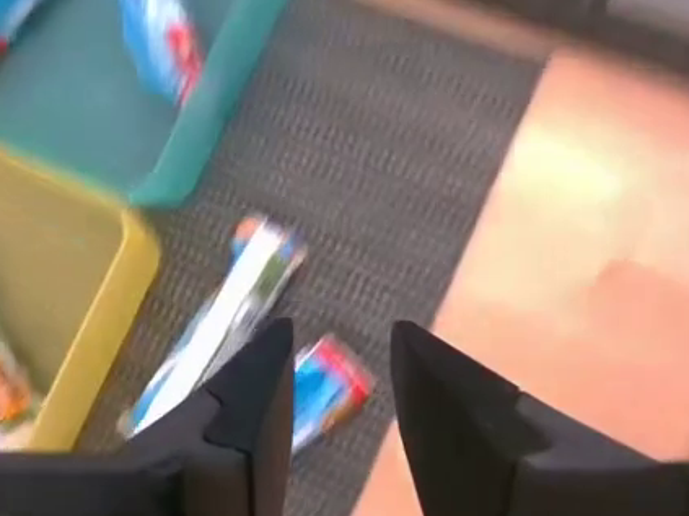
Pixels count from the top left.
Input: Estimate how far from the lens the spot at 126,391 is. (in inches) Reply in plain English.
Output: Seen from the camera, the spot at 126,391 lies at a depth of 11.2 in.
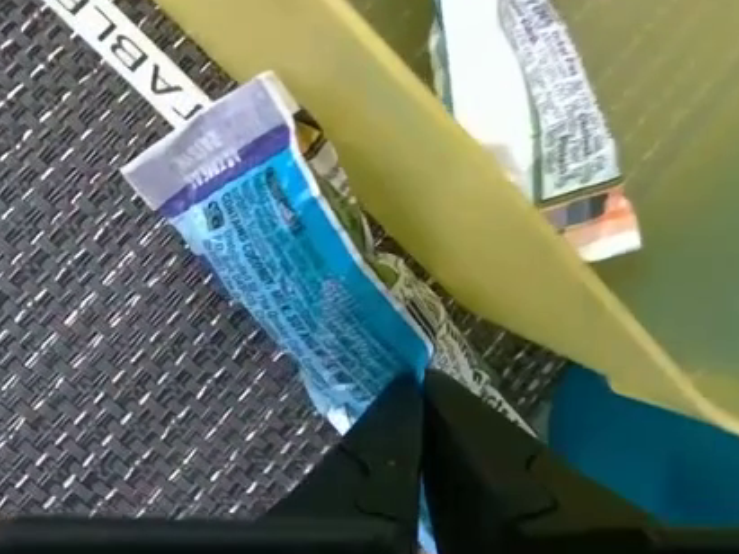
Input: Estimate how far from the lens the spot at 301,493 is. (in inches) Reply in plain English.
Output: Seen from the camera, the spot at 301,493 lies at a depth of 2.4 in.
